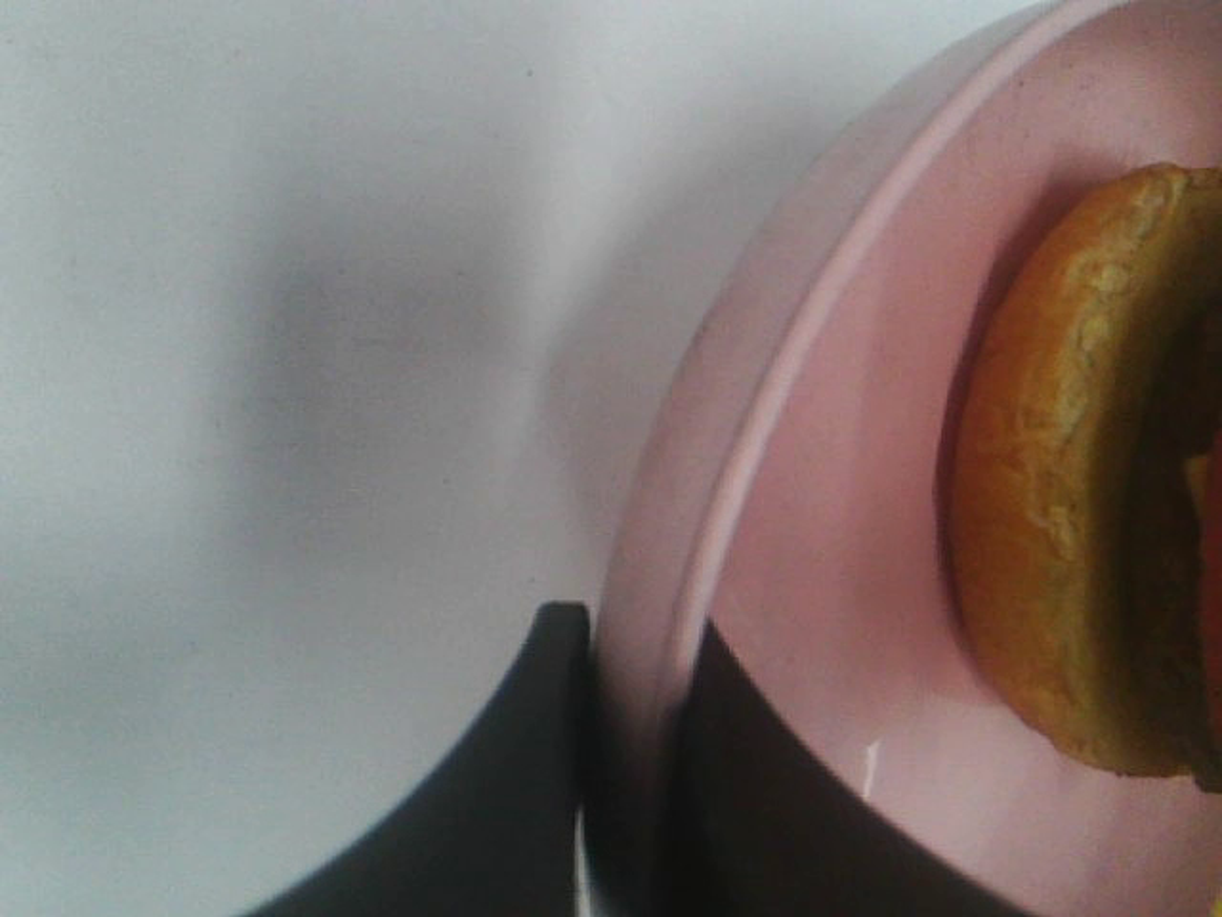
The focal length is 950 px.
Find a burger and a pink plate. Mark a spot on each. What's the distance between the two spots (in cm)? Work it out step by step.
Burger: pixel (1087, 478), depth ≈ 13.7 cm
Pink plate: pixel (802, 497), depth ≈ 13.2 cm
Gap across the image ≈ 4.1 cm
Depth gap = 13.7 - 13.2 = 0.5 cm
Straight-line distance = √(gap across the image² + depth gap²) = √(4.1² + 0.5²) = 4.1 cm
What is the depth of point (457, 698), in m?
0.176
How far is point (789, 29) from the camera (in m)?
0.206
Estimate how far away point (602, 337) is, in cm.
18.6
